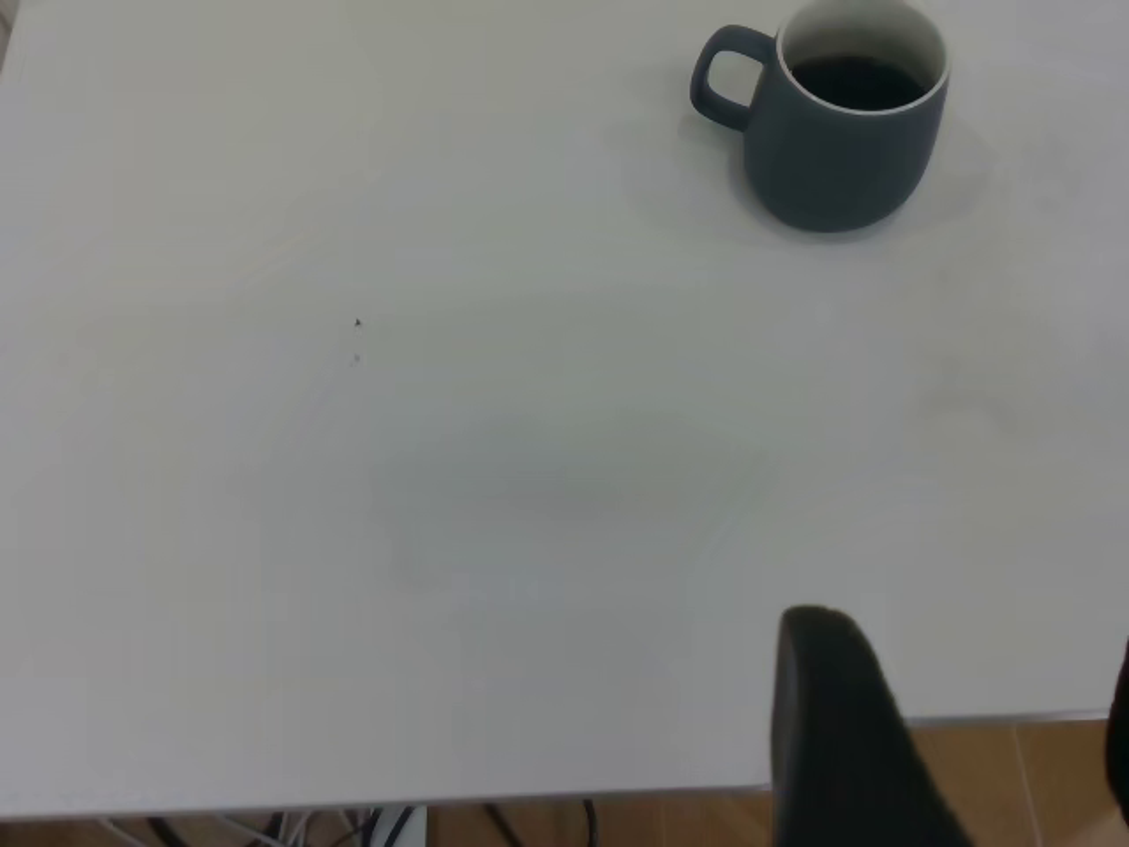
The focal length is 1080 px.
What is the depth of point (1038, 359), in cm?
53.2
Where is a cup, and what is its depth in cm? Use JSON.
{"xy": [840, 122], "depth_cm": 49.5}
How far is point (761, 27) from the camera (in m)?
0.626
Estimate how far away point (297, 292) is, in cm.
55.8
